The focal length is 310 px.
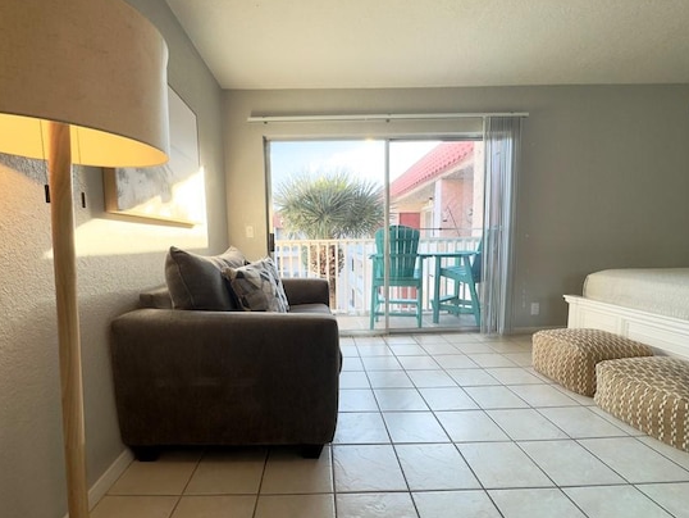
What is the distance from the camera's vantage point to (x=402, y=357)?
258cm

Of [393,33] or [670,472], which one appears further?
[393,33]

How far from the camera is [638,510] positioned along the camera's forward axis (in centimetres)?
111

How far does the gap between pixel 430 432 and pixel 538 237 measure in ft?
8.14

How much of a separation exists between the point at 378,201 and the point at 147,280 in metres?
2.39

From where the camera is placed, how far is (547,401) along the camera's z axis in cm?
187

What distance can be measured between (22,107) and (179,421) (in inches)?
46.2

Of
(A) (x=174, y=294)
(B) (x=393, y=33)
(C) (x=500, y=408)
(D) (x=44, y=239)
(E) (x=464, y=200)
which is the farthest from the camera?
(E) (x=464, y=200)

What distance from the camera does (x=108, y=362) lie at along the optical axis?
116 centimetres

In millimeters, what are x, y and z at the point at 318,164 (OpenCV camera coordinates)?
(-310, -1015, 3468)

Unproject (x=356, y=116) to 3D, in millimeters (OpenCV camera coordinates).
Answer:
(92, -1306, 2977)

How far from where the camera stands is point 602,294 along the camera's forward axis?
256cm

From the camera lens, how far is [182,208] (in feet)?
6.08

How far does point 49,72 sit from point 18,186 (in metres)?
0.57

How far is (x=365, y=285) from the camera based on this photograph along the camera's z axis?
13.0 ft

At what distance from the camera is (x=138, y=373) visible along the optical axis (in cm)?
116

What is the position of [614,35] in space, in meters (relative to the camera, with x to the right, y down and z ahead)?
(1.90, -1.57, 2.45)

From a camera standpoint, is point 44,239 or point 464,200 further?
point 464,200

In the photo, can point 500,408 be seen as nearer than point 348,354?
Yes

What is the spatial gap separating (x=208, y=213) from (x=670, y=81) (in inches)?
172

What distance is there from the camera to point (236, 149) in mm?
2959

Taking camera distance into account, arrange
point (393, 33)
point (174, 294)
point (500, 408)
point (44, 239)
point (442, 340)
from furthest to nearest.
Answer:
1. point (442, 340)
2. point (393, 33)
3. point (500, 408)
4. point (174, 294)
5. point (44, 239)

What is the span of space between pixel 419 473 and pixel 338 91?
9.87 ft
